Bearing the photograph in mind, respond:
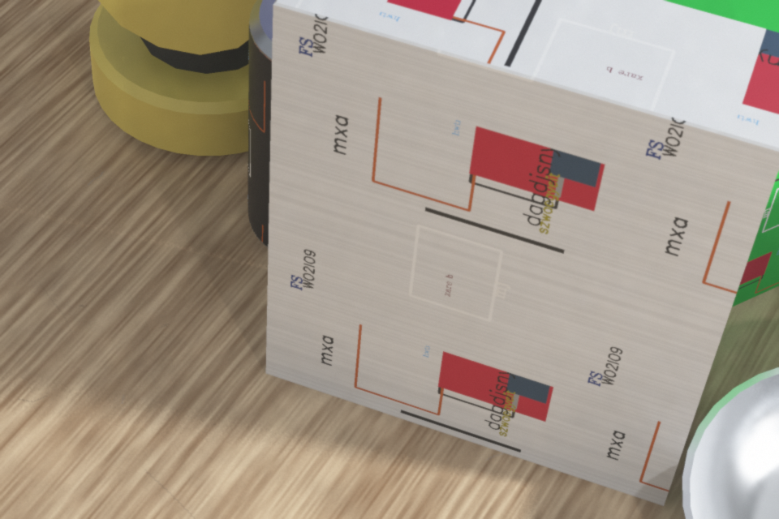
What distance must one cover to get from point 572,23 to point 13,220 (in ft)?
1.025

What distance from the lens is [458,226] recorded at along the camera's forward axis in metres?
0.609

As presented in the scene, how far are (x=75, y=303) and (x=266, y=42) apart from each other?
151mm

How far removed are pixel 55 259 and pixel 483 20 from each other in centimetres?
27.2

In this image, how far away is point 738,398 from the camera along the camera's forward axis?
0.683m

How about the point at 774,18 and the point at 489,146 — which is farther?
the point at 774,18

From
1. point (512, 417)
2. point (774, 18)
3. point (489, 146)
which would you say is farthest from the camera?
point (512, 417)

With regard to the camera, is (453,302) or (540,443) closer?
(453,302)

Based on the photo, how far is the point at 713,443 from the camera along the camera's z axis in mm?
675

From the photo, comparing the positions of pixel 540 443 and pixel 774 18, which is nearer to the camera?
pixel 774 18

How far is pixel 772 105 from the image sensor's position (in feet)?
1.790

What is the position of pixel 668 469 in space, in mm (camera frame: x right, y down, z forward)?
(111, 84, 666)

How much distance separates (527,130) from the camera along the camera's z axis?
56.4 centimetres

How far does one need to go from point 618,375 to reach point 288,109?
162 millimetres

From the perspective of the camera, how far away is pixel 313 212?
2.070 ft

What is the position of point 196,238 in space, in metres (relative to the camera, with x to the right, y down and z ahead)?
(-0.088, -0.009, 0.764)

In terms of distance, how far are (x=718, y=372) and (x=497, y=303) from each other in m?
0.149

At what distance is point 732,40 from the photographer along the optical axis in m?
0.566

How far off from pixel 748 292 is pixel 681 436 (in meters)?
0.130

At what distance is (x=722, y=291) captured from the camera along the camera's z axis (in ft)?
1.920

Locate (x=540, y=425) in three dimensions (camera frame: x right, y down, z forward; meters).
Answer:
(0.061, 0.067, 0.674)

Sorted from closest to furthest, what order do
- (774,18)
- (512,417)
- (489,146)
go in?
(489,146) < (774,18) < (512,417)

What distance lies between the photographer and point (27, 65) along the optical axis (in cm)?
83.4
